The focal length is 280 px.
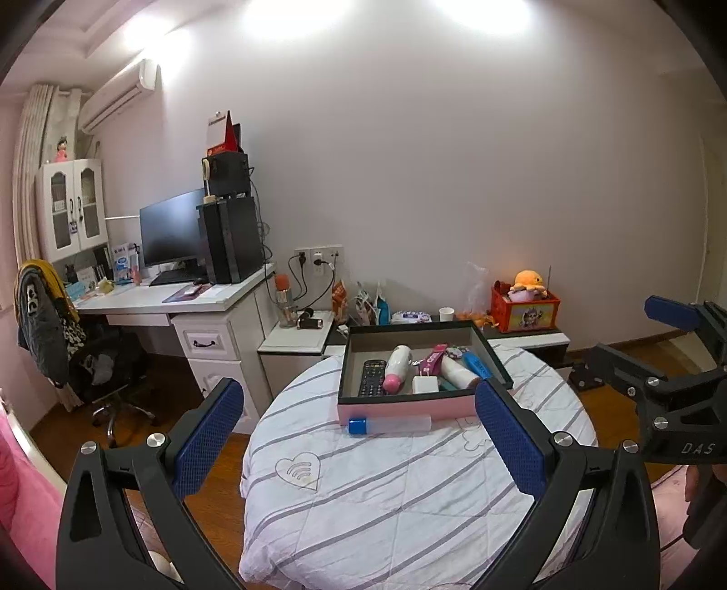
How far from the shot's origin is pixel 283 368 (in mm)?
1204

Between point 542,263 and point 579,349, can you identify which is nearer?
point 542,263

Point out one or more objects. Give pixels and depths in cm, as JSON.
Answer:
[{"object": "blue cap", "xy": [356, 426], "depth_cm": 38.7}, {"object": "white striped cloth", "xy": [386, 499], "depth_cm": 27.8}]

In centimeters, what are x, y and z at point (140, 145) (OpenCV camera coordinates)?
(-144.6, -103.2, 123.1)

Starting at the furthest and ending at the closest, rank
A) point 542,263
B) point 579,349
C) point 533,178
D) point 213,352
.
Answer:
1. point 579,349
2. point 542,263
3. point 533,178
4. point 213,352

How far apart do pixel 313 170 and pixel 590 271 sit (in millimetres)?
1639

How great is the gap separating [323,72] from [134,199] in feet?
4.778

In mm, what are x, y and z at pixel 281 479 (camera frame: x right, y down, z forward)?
(-101, 243, 310)

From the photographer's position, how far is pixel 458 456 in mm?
329

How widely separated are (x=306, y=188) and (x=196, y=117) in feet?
2.811

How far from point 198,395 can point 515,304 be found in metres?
1.849

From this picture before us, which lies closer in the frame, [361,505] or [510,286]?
[361,505]

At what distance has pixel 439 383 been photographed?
1.477ft

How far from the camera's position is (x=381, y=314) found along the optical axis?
129.6 cm

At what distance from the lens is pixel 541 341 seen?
107.8 cm

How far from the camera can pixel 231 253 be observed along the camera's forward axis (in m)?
1.084

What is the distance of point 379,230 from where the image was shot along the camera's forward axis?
51.83 inches

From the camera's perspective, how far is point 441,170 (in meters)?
1.174
